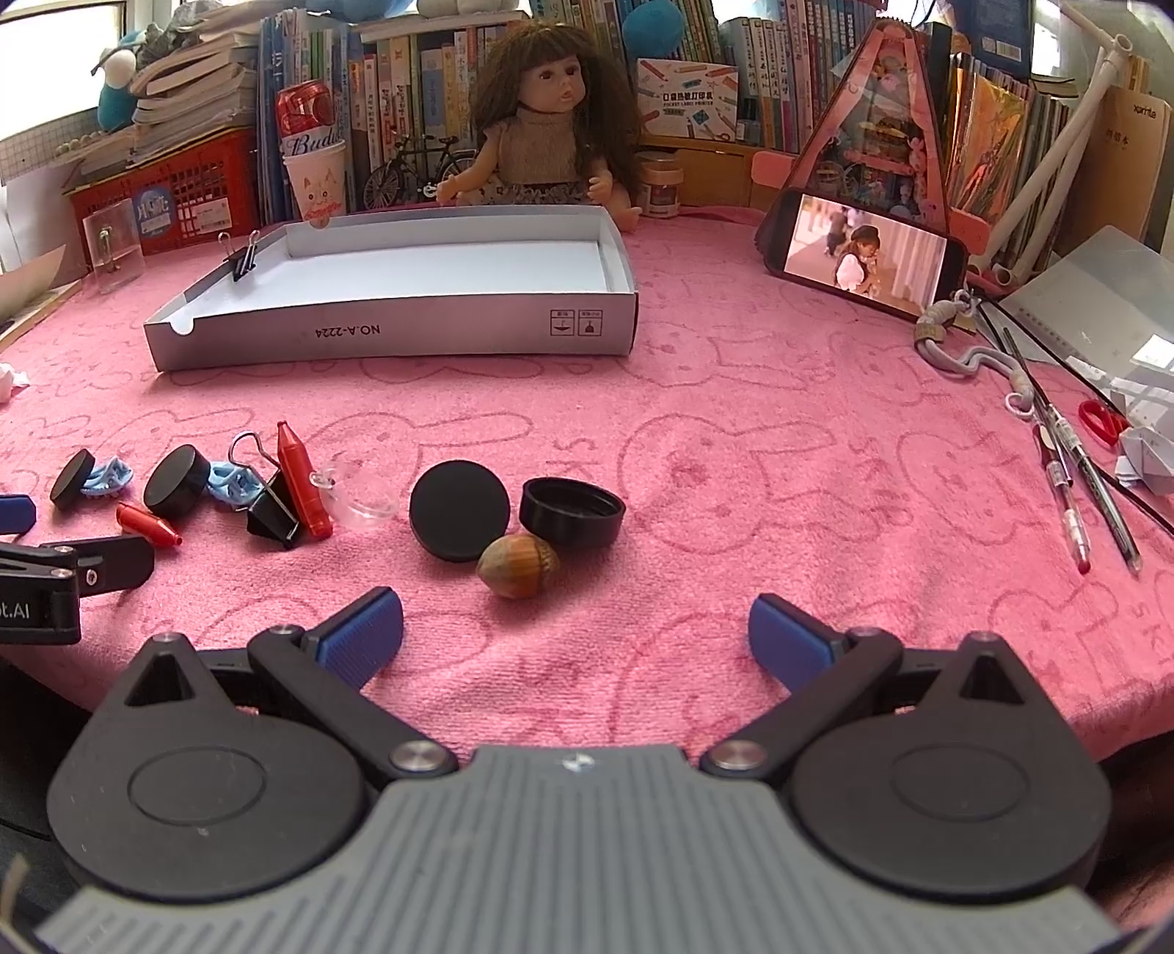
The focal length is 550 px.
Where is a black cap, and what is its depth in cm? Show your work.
Position in the image: (458, 508)
Opposite edges: (421, 545), (494, 474)
Apparent size = sqrt((494 - 421)^2 + (545 - 474)^2) = 102 px
Physical size: about 3.4 cm
Depth = focal length * physical size / apparent size = 550 * 3.4 / 102 = 18.3 cm
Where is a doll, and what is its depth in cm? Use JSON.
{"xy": [556, 120], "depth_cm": 47.7}
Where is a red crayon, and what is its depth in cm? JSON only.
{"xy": [291, 452], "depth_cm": 17.8}
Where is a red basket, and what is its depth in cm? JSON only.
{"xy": [197, 194], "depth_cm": 54.1}
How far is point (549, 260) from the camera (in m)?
0.408
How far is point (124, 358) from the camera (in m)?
0.299
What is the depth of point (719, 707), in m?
0.136
